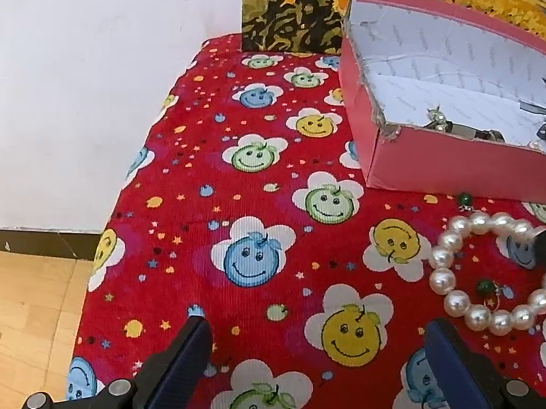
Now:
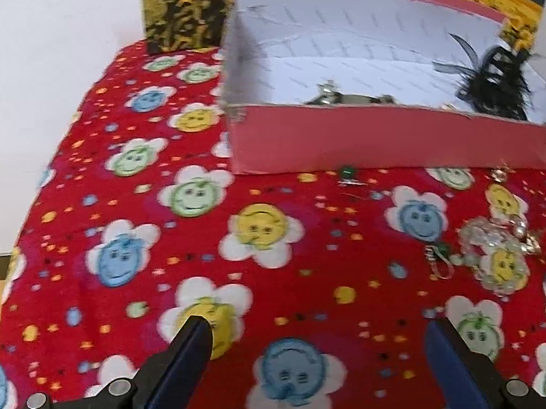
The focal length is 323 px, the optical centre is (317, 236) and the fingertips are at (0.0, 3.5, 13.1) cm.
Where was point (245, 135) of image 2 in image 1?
[392, 154]
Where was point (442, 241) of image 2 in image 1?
[538, 269]
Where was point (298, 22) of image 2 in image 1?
[403, 43]
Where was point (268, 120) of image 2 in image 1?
[411, 141]
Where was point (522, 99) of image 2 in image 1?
out of view
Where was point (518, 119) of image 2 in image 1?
out of view
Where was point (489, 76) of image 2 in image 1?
out of view
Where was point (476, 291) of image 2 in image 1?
out of view
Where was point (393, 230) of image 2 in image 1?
[502, 256]
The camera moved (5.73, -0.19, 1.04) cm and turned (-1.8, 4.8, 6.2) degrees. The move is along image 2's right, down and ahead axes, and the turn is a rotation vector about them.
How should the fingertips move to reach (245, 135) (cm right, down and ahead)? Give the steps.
Match in image 1: (392, 154)
Lens distortion: small
With the camera's turn undone = (392, 154) rotated by (1.8, -4.8, -6.2) degrees = (355, 138)
Shift in x = 355 - 245 = 110 px
Pixels from centre = 355 - 317 = 38 px
Depth = (focal length * move right - pixels from centre * move ahead) / shift = (323 * 5.73 - 38 * 1.04) / 110 = (1850.79 - 39.52) / 110 = 1811.27 / 110 = 16.5 cm
Right of the camera ~ -3.8 cm
Down from the camera ~ -5.4 cm
Offset = (right, down, depth) - fingertips = (-3.8, -5.4, 16.5) - (0.0, 3.5, 13.1) = (-3.8, -8.9, 3.4) cm
Between the fingers? no
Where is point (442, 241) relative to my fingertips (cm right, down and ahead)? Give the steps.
Match in image 1: (538, 269)
Lens distortion: too large to triangulate
Depth ~ 17.1 cm
Right of the camera ~ 7.0 cm
Down from the camera ~ 0.3 cm
Offset = (right, down, depth) - fingertips = (7.0, 0.3, 17.1) - (0.0, 3.5, 13.1) = (7.0, -3.2, 4.0) cm
Between the fingers? no
